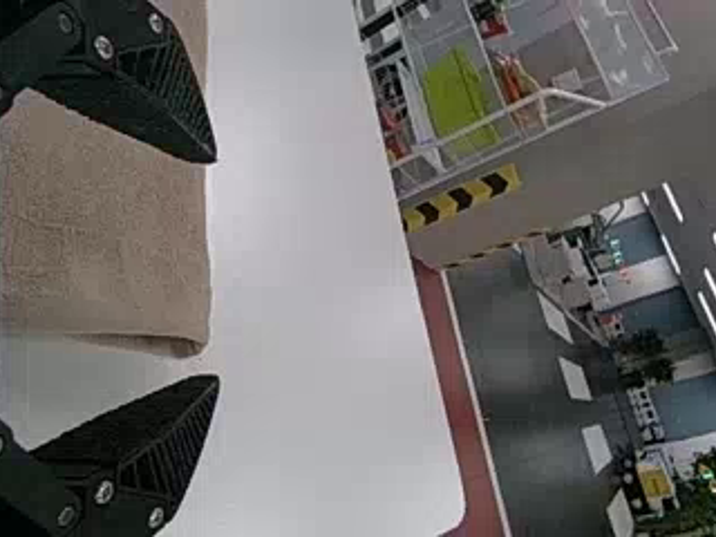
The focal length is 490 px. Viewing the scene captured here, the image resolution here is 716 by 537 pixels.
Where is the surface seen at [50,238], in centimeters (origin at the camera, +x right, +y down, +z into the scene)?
(-15.9, -1.6, 26.6)

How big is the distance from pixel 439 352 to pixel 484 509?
887mm

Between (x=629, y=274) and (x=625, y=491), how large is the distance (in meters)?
5.27

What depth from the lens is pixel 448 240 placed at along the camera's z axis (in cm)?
289.7

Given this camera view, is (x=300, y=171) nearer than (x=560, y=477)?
Yes

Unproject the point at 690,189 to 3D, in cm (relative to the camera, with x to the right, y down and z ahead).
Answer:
(532.4, -127.8, 727.5)

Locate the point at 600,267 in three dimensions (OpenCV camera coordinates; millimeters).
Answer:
(5523, -27, 10565)

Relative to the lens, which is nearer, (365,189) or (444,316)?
(365,189)

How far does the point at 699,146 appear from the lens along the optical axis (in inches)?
90.37

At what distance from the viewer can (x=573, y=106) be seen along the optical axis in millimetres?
2130

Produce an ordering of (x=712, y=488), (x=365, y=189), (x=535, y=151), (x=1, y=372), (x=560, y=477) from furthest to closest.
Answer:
1. (x=712, y=488)
2. (x=560, y=477)
3. (x=535, y=151)
4. (x=365, y=189)
5. (x=1, y=372)

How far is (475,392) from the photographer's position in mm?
3096

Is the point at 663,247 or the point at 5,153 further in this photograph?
the point at 663,247

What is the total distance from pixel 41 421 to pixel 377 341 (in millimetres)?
332

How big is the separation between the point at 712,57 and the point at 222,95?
2317 millimetres

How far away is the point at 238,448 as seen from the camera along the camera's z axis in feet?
1.05

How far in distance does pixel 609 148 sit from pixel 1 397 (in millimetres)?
2488

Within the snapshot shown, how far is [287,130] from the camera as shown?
1.710 ft

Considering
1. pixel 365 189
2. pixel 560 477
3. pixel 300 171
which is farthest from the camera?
pixel 560 477

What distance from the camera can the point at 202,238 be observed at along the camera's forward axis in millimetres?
355

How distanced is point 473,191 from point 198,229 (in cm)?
220.5

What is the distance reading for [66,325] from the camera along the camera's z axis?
256mm

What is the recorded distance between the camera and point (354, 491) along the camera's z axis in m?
0.40
